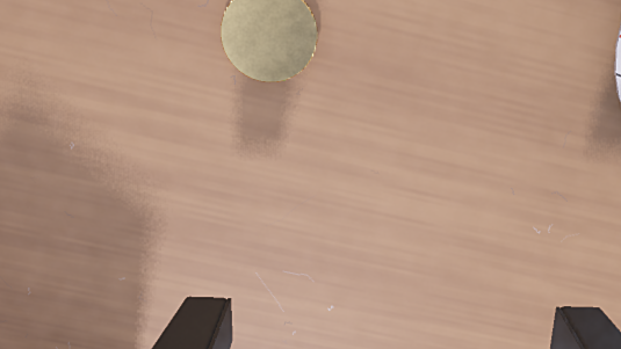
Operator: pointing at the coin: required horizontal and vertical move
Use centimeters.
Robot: left by 2.7 centimetres and up by 5.9 centimetres
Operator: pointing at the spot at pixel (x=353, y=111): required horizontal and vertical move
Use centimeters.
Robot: left by 0.8 centimetres and up by 4.1 centimetres
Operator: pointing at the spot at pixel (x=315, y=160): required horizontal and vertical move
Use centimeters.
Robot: left by 1.8 centimetres and up by 2.9 centimetres
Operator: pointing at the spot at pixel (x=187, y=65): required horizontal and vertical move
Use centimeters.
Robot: left by 4.6 centimetres and up by 5.2 centimetres
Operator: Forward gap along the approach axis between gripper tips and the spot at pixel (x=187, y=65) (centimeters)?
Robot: approx. 2.2 centimetres
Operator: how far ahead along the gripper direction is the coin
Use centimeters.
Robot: approx. 2.1 centimetres
